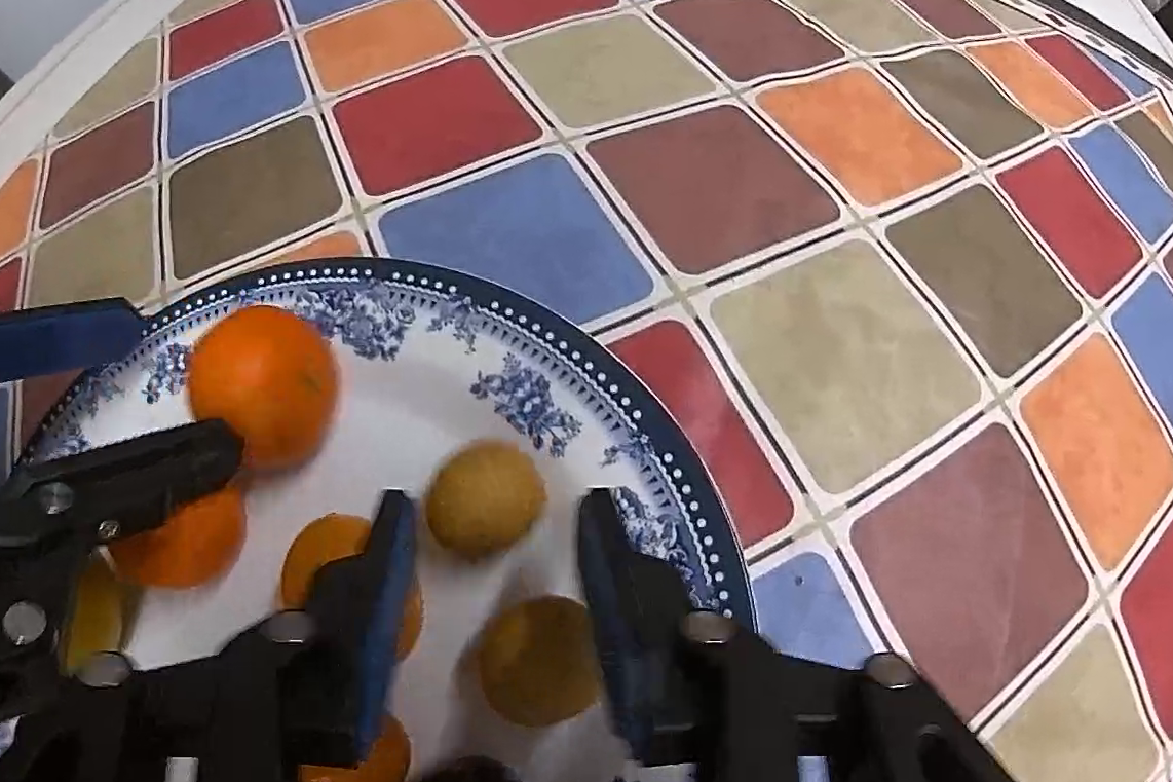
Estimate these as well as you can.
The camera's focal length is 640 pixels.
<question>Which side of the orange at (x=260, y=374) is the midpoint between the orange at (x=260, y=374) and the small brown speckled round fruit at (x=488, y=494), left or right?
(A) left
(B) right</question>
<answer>B</answer>
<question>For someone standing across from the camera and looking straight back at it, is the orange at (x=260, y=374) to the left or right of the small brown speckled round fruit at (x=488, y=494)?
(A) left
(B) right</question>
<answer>B</answer>
